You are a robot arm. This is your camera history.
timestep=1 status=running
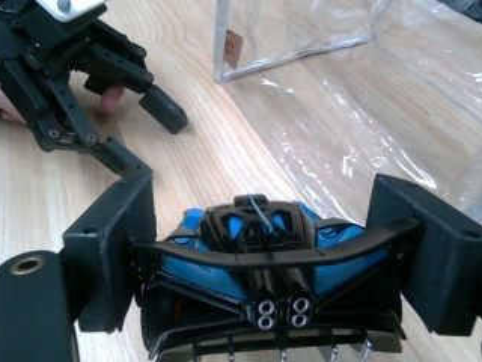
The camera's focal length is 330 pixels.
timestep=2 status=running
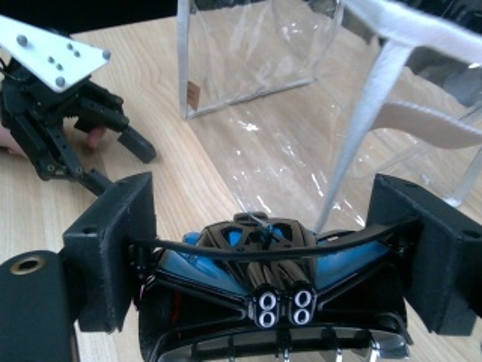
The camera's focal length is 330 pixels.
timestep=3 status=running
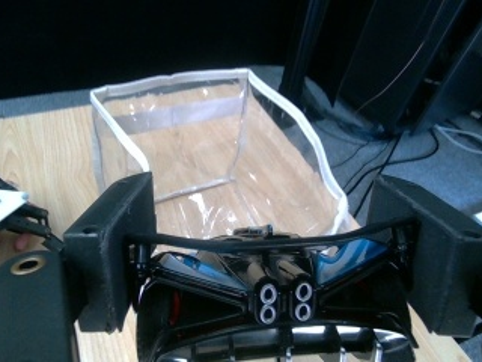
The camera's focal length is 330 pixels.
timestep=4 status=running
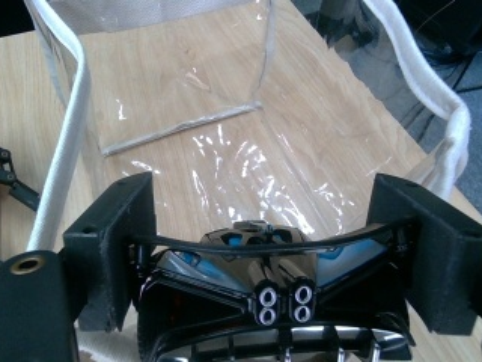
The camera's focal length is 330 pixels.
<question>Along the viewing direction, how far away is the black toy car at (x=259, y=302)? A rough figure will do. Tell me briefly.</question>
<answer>7 centimetres or so.</answer>
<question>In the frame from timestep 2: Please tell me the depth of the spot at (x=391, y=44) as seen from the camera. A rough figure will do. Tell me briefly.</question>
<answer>About 12 centimetres from the camera.</answer>
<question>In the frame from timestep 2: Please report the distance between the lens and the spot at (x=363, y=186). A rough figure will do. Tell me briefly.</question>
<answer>I'd say 34 centimetres.</answer>
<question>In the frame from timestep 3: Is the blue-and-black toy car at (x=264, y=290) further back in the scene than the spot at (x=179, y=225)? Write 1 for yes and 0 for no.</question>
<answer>0</answer>
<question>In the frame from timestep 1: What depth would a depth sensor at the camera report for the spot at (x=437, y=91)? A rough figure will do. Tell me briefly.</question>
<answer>33 centimetres from the camera.</answer>
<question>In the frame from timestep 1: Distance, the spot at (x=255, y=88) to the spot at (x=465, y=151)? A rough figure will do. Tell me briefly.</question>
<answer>It comes to 19 centimetres.</answer>
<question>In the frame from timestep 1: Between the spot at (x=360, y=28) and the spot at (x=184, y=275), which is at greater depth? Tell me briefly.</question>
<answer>The spot at (x=360, y=28) is further.</answer>
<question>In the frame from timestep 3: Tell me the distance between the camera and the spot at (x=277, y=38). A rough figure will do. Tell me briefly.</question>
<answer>Close to 172 centimetres.</answer>
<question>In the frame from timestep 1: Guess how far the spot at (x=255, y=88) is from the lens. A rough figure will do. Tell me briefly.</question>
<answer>It's 32 centimetres away.</answer>
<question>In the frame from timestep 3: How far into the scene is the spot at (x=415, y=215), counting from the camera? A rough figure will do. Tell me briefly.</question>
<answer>That's 8 centimetres.</answer>
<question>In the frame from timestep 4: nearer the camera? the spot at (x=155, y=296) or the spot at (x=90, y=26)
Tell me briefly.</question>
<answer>Looks like the spot at (x=155, y=296).</answer>
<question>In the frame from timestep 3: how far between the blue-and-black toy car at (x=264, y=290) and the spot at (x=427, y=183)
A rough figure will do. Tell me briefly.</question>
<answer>It comes to 170 centimetres.</answer>
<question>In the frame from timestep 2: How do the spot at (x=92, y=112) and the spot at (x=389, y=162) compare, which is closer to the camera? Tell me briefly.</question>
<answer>It looks like the spot at (x=92, y=112) is nearer.</answer>
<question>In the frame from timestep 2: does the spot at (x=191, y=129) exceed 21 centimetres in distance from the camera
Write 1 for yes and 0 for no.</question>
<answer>1</answer>
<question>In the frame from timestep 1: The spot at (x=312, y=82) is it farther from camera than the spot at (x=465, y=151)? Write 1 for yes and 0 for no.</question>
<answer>1</answer>
